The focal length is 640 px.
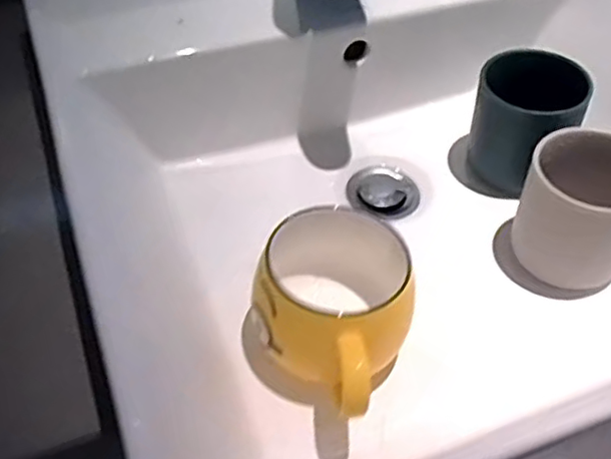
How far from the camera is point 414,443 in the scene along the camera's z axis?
39.7 cm

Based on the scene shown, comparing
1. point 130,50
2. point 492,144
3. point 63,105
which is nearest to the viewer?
point 63,105

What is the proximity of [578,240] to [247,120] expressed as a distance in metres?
0.281

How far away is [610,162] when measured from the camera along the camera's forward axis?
17.53 inches

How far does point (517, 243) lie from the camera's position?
19.39 inches

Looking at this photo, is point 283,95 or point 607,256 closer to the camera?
point 607,256

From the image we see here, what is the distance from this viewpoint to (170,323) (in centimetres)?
40.0

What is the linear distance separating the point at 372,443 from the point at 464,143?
0.961ft

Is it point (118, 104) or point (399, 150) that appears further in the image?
point (399, 150)

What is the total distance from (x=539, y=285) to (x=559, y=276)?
0.69 inches

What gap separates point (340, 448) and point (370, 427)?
0.025m

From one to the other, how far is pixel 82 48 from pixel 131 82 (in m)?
0.043

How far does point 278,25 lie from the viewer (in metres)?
0.504

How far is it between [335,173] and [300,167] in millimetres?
30

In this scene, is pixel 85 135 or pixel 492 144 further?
pixel 492 144

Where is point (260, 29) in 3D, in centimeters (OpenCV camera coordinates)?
(-3.5, -15.5, 49.9)

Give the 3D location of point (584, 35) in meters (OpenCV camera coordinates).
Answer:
(0.243, -0.169, 0.559)

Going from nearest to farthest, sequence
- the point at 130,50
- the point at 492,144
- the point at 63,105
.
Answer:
the point at 63,105, the point at 130,50, the point at 492,144

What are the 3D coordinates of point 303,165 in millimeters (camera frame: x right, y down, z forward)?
(-1, -55, 555)

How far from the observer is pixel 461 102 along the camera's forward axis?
23.14 inches

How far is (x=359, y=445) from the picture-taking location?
1.268ft

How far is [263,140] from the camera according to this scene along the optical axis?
56.4cm

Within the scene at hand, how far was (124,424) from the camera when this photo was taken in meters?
0.286
